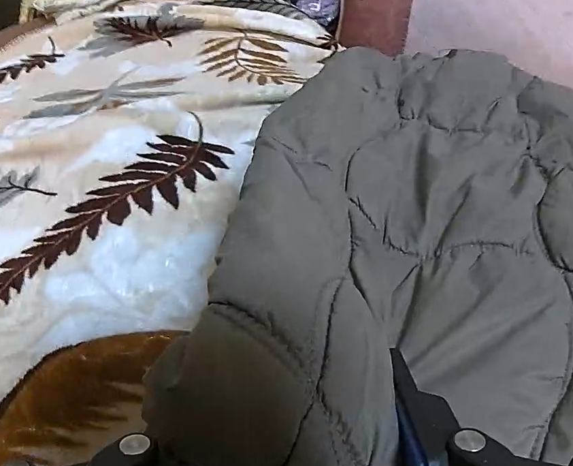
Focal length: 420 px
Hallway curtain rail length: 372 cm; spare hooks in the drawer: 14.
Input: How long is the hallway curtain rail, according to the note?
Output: The hallway curtain rail is 372 cm long.
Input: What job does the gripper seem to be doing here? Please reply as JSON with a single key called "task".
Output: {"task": "handling a grey quilted item on a bed-like surface covered with a patterned blanket"}
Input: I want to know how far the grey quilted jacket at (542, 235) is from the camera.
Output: 14.2 cm
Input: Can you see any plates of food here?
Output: No, none in view.
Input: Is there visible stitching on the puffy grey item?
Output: Yes, lines of stitching run across its surface.
